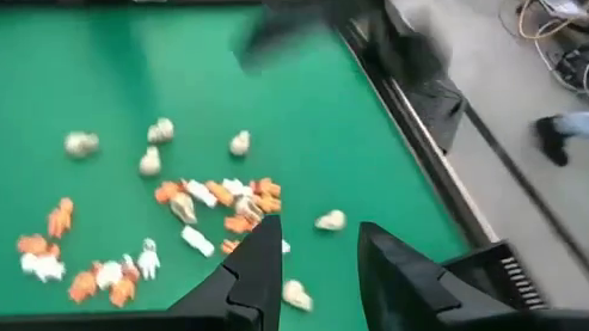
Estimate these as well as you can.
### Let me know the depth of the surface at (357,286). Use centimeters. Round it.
The depth is 41 cm.

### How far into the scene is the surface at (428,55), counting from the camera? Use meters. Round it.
Estimated at 0.28 m.

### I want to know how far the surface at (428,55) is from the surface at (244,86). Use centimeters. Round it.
Around 30 cm.

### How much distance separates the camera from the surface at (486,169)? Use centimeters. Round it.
Maybe 183 cm.

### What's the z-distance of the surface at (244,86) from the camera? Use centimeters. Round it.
Depth: 53 cm.

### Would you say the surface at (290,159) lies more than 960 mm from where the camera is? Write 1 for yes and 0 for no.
0

